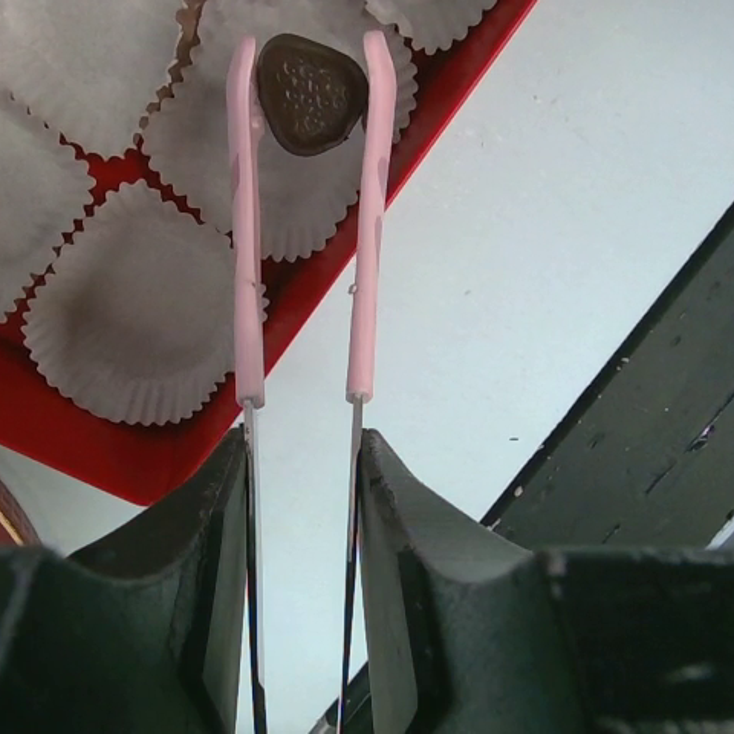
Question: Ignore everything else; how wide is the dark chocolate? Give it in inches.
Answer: 1.1

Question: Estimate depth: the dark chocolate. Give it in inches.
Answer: 6.2

